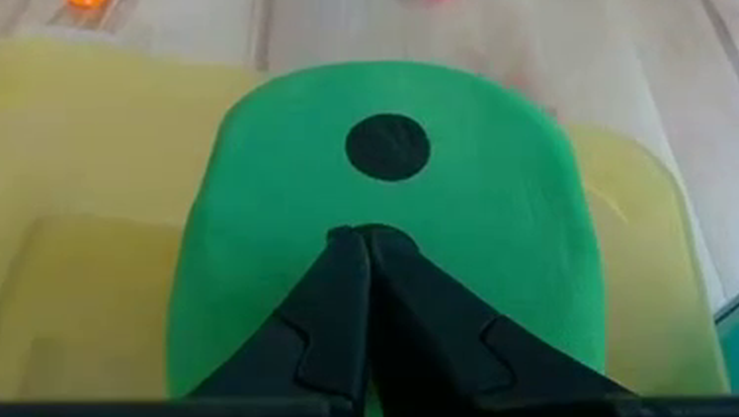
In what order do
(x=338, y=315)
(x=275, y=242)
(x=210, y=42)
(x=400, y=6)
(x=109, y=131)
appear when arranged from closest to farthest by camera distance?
(x=338, y=315) → (x=275, y=242) → (x=109, y=131) → (x=210, y=42) → (x=400, y=6)

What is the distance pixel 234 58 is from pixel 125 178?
0.227 feet

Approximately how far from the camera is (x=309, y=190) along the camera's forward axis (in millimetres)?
119

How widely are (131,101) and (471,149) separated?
153 mm

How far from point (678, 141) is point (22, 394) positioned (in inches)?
10.01

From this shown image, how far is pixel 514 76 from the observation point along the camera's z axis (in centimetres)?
27.5

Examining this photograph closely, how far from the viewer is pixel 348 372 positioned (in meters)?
0.064

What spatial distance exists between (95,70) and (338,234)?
0.173 meters

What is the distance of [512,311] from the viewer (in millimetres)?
112

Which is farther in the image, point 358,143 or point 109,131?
point 109,131

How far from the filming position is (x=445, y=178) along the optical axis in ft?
0.405

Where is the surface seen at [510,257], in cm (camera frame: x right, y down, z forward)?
(2.4, 0.8, 11.7)

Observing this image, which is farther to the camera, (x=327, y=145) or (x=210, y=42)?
(x=210, y=42)

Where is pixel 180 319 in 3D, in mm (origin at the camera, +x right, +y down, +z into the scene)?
(-32, 19, 108)

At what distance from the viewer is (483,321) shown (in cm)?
7.6

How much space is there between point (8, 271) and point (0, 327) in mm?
18

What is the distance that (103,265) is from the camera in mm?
198

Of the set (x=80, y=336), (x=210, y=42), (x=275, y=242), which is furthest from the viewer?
(x=210, y=42)

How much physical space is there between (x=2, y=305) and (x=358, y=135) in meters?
0.130

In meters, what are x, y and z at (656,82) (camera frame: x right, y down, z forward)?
(0.124, -0.055, 0.288)

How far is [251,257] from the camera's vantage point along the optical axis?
11.1 centimetres

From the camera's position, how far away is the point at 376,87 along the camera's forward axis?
0.136m

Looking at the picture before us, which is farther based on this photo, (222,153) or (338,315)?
(222,153)
